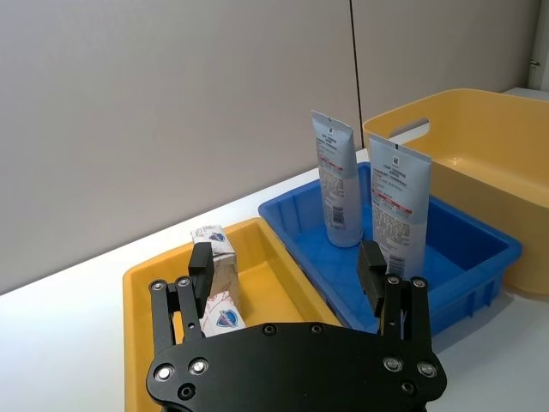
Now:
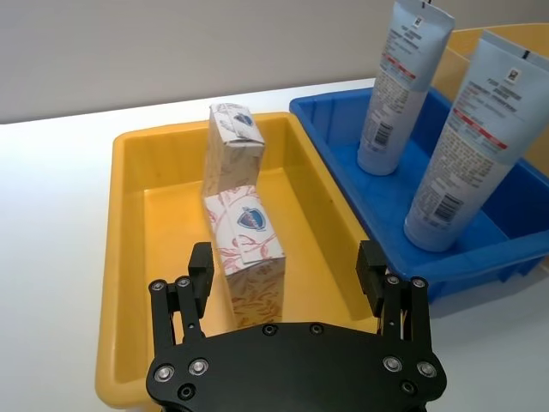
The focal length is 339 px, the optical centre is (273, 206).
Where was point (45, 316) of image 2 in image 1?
out of view
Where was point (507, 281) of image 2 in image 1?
[474, 315]
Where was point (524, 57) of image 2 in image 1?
[397, 148]
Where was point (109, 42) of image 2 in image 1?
[110, 196]
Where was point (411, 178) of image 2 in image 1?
hidden
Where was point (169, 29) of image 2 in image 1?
[155, 174]
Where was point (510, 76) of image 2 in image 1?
[395, 161]
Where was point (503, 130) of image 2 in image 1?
[405, 199]
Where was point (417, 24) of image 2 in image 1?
[331, 132]
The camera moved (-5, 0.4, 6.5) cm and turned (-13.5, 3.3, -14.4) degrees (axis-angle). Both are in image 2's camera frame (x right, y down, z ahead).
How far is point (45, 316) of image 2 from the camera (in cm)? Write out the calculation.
Match in image 1: out of view, so can't triangulate
Depth by eye ≈ 26.5 cm
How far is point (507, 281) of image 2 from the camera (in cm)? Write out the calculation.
Match in image 1: (474, 315)
Lens distortion: small
Without the rotation = (474, 315) rotated by (13.5, -3.3, 14.4) degrees = (417, 270)
Disparity in x = 417 − 507 = -90 px
Pixels from centre = 417 − 273 = 144 px
Depth = (focal length × move right − pixels from centre × move ahead) / disparity = (339 × (-5) − 144 × 6.5) / (-90) = (-1695 − 936) / (-90) = -2631 / (-90) = 29.2 cm
